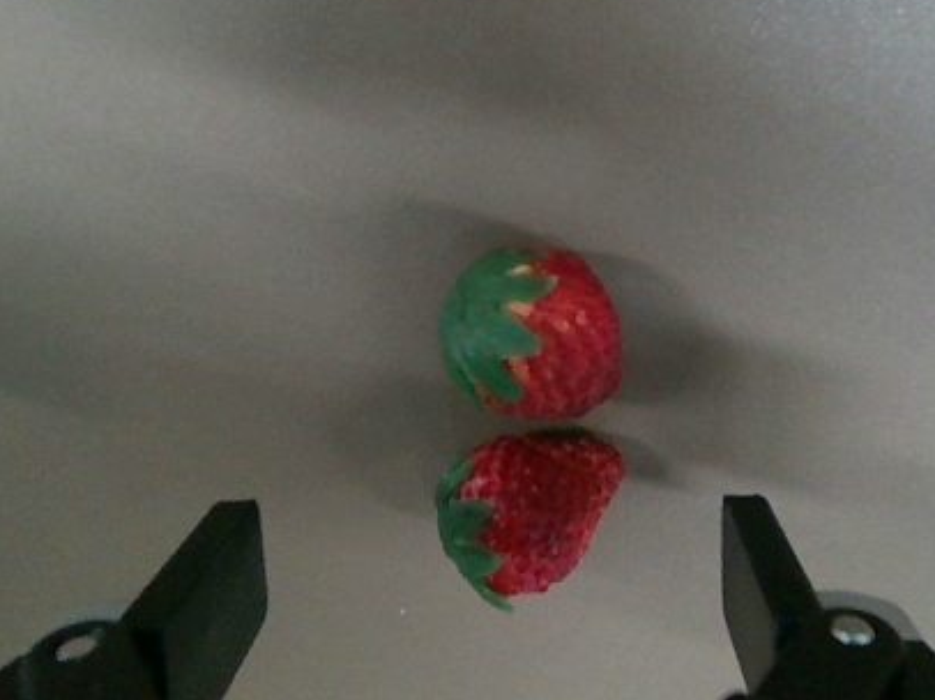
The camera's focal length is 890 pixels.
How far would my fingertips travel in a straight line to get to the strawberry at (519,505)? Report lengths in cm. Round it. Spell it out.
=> One centimetre
